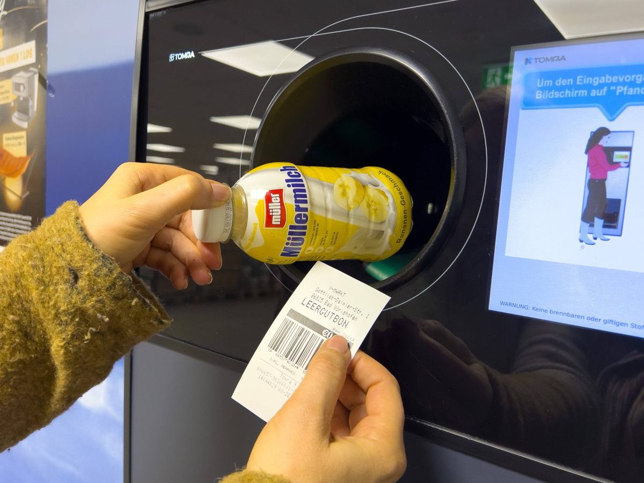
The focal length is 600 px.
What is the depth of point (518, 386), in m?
0.390
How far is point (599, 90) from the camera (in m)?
0.366
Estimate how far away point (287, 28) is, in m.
0.481
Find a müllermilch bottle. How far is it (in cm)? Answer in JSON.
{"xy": [312, 213], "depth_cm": 42.0}
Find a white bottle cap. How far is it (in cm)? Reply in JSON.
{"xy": [213, 223], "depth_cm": 40.1}
